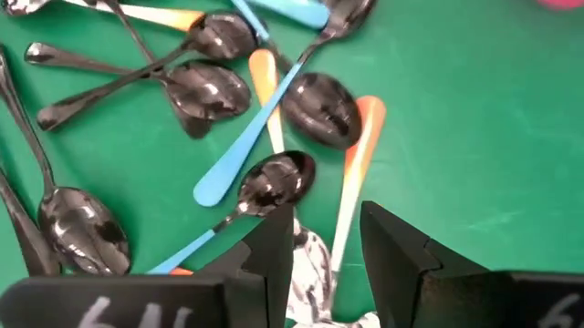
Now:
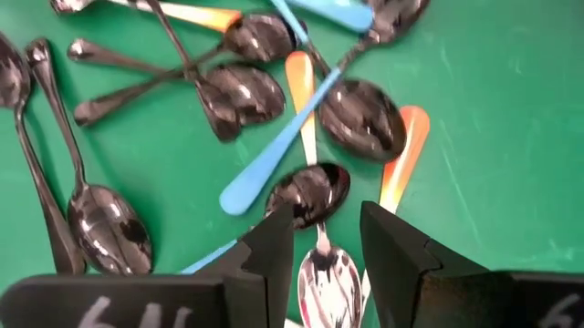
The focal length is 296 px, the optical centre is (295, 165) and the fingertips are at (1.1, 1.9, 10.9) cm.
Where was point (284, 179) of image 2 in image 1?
[253, 170]
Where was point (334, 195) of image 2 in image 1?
[302, 181]
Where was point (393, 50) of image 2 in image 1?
[348, 44]
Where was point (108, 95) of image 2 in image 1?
[71, 97]
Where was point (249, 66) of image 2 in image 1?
[214, 64]
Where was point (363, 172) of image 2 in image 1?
[326, 158]
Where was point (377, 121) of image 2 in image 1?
[335, 110]
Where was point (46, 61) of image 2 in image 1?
[1, 66]
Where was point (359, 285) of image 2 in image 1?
[329, 260]
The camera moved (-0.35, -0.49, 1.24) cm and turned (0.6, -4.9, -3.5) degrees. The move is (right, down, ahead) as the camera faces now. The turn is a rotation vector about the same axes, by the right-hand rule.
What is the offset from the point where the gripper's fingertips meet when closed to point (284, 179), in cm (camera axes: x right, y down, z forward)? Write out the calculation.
In image 1: (253, 170)
Lens distortion: small
Without the rotation = (253, 170) rotated by (-0.6, 4.9, 3.5) degrees = (278, 171)
Shift in y = 171 - 179 = -8 px, too small to triangulate
Depth by eye ≈ 17.7 cm
Right of the camera = (x - centre x) * depth / focal length = (284 - 295) * 17.7 / 296 = -0.7 cm
Down from the camera = (y - centre y) * depth / focal length = (179 - 165) * 17.7 / 296 = 0.8 cm
Offset = (right, down, depth) - fingertips = (-0.7, 0.8, 17.7) - (1.1, 1.9, 10.9) = (-1.8, -1.1, 6.8) cm
Is that point where the fingertips would close? no
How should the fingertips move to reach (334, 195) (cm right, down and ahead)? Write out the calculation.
In image 1: (302, 181)
Lens distortion: small
Without the rotation = (302, 181) rotated by (-0.6, 4.9, 3.5) degrees = (326, 185)
Shift in y = 185 - 195 = -10 px
Pixels from centre = 185 - 165 = 20 px
Depth = (focal length * move down - pixels from centre * move ahead) / shift = (296 * (-0.49) - 20 * 1.24) / (-10) = (-145.04 - 24.8) / (-10) = -169.84 / (-10) = 17.0 cm
Right of the camera = (x - centre x) * depth / focal length = (334 - 295) * 17.0 / 296 = 2.2 cm
Down from the camera = (y - centre y) * depth / focal length = (195 - 165) * 17.0 / 296 = 1.7 cm
Offset = (right, down, depth) - fingertips = (2.2, 1.7, 17.0) - (1.1, 1.9, 10.9) = (1.1, -0.2, 6.1) cm
Is that point where the fingertips would close? no
